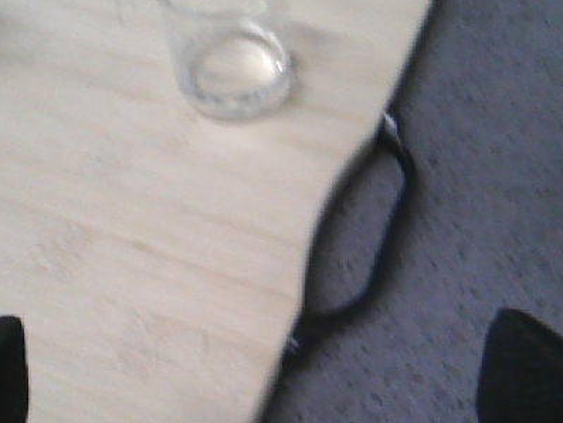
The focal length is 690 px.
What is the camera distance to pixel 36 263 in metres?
0.23

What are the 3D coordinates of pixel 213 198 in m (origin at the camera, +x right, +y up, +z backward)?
(-0.024, 0.005, -0.245)

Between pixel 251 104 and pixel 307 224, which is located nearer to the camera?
pixel 307 224

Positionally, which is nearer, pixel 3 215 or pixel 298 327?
pixel 298 327

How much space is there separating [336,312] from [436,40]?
14.2 cm

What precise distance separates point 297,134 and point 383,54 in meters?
0.05

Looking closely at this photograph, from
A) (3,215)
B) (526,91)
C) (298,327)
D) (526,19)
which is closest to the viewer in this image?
(298,327)

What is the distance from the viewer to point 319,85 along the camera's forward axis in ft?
0.89

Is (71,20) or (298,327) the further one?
(71,20)

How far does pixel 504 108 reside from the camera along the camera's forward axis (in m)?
0.28

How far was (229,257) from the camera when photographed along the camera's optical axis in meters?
0.23

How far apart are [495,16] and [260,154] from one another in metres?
0.14

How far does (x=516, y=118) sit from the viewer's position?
28.2cm

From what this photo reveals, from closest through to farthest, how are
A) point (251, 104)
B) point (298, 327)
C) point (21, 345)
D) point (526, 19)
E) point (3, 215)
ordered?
point (21, 345) < point (298, 327) < point (3, 215) < point (251, 104) < point (526, 19)

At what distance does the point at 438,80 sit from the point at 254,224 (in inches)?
4.38

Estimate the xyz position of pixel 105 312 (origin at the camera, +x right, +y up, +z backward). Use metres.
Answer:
(-0.056, -0.032, -0.224)

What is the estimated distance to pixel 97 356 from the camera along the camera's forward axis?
0.710 feet

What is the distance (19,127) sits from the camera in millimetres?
264

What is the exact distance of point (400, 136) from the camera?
0.27m

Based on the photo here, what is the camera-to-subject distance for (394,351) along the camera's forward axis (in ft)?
0.77

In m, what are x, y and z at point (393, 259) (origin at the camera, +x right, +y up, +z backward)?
(0.040, -0.017, -0.251)

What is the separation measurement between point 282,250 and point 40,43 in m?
0.14

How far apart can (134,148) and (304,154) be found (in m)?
0.06
